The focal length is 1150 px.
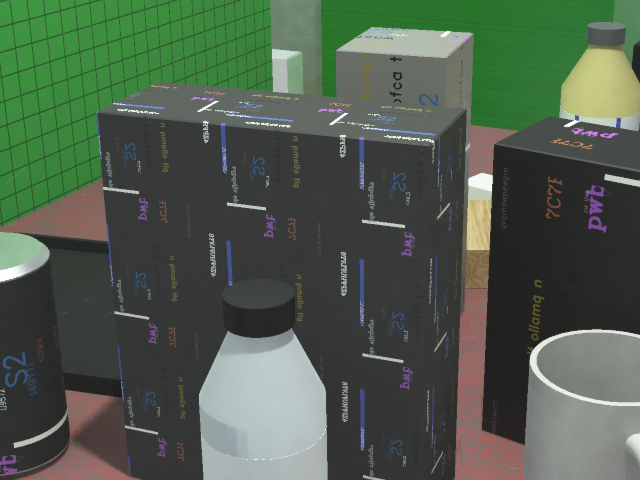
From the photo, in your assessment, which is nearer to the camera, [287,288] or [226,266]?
[287,288]

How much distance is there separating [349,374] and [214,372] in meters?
0.09

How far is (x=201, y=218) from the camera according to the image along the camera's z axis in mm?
553

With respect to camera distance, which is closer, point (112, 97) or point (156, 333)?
point (156, 333)

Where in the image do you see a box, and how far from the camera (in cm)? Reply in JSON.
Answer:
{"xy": [307, 227], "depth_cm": 53.3}

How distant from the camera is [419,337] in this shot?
53.1cm

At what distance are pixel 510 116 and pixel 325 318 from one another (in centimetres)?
235.1

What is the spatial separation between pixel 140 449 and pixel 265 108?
201 mm

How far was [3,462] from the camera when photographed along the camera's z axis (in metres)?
0.62

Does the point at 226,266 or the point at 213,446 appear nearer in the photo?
the point at 213,446

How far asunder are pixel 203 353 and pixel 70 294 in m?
0.29

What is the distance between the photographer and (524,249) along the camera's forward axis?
613 mm

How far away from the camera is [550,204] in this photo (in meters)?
0.59

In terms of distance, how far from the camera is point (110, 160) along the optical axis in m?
0.56

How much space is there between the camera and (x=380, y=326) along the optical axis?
21.14 inches

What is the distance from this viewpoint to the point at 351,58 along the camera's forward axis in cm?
70.5

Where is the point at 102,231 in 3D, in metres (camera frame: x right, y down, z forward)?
(-0.184, -0.007, 0.973)

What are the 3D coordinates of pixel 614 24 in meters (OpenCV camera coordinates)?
(0.235, -0.172, 0.919)
